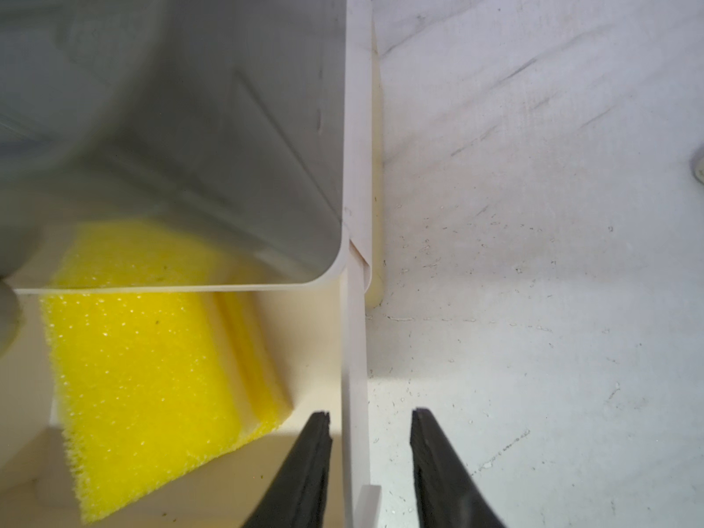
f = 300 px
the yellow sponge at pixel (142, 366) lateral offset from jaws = 9.5 cm left
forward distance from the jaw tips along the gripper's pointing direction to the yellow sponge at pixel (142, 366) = 2.9 cm
